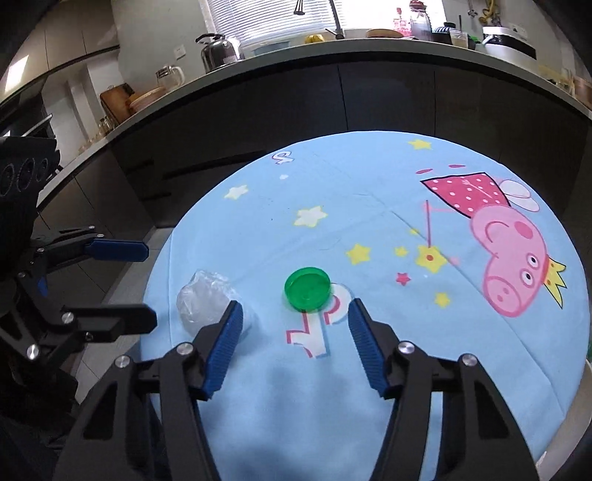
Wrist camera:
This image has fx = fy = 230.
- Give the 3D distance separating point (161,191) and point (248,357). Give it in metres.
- 1.353 metres
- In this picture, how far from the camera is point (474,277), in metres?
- 0.149 metres
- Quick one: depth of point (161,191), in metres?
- 1.173 metres
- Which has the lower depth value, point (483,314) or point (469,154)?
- Point (483,314)
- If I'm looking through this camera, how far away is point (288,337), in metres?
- 0.158 metres
